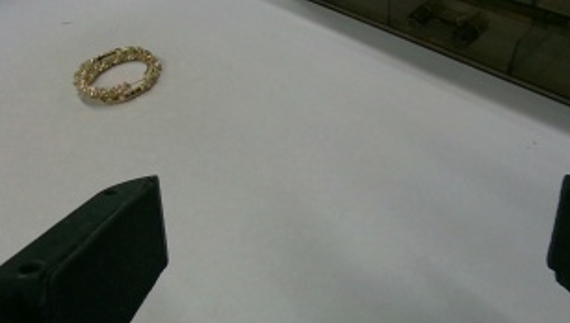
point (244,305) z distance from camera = 0.13 meters
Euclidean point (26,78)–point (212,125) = 0.14 meters
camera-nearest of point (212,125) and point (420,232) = Point (420,232)
